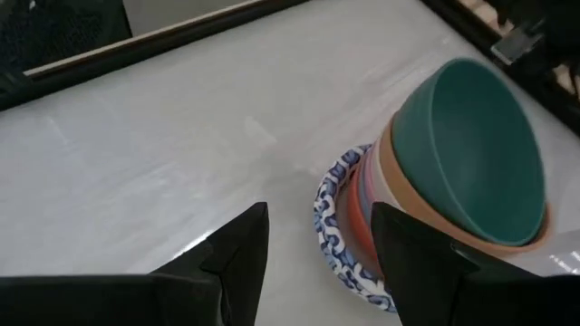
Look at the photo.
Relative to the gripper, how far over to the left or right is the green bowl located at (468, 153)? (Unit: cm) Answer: Right: 15 cm.
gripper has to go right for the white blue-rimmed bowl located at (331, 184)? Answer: Yes.
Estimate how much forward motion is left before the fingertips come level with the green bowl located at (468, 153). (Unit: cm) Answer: About 17 cm.
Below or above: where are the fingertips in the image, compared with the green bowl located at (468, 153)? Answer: Below.
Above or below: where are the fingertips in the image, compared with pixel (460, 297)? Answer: Above.
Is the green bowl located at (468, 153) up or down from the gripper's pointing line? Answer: Down.
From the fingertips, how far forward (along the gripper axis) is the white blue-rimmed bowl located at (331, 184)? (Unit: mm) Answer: About 182 mm.
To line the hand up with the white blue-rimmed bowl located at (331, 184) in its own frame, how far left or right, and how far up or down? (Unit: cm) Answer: Right: 3 cm, then down: 7 cm.
